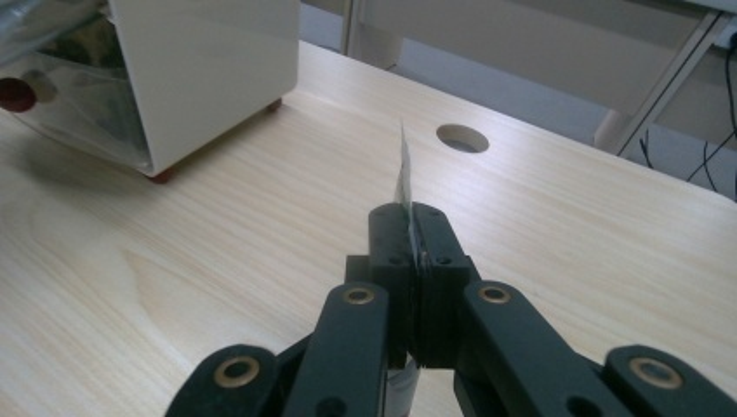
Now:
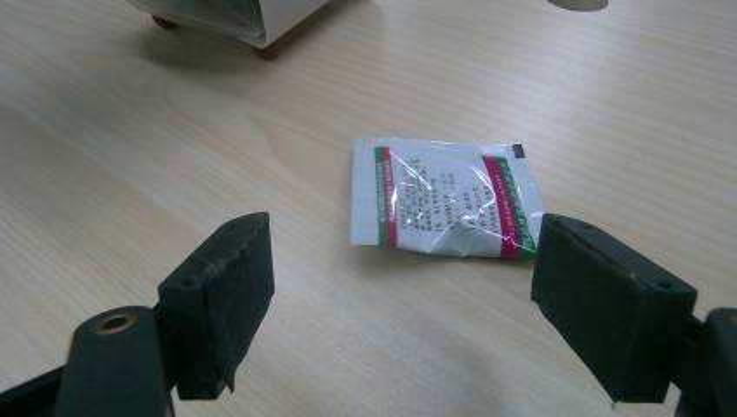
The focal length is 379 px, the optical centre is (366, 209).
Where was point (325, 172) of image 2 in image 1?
[191, 326]
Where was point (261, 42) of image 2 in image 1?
[150, 171]
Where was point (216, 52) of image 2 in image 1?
[104, 169]
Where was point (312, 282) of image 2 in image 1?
out of view
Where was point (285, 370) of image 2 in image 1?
out of view
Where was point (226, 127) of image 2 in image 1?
[93, 264]
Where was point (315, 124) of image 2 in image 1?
[192, 264]
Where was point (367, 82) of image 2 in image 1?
[257, 216]
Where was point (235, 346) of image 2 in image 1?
on the gripper
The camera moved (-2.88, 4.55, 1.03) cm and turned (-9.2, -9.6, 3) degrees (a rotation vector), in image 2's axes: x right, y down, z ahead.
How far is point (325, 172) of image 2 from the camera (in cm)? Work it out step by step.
Match in image 1: (191, 326)
Lens distortion: small
With the camera's turn undone = (191, 326) rotated by (9.2, 9.6, -3) degrees = (272, 264)
Shift in y = 264 - 172 = 92 px
Pixels from centre = 264 - 209 = 55 px
Depth = (focal length * move down - pixels from centre * move ahead) / shift = (379 * 4.55 - 55 * 1.03) / 92 = (1724.45 - 56.65) / 92 = 1667.8 / 92 = 18.1 cm
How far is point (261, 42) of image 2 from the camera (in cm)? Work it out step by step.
Match in image 1: (150, 171)
Lens distortion: small
With the camera's turn undone = (150, 171) rotated by (9.2, 9.6, -3) degrees = (220, 123)
Shift in y = 123 - 42 = 81 px
Pixels from centre = 123 - 209 = -86 px
Depth = (focal length * move down - pixels from centre * move ahead) / shift = (379 * 4.55 - (-86) * 1.03) / 81 = (1724.45 - (-88.58)) / 81 = 1813.03 / 81 = 22.4 cm
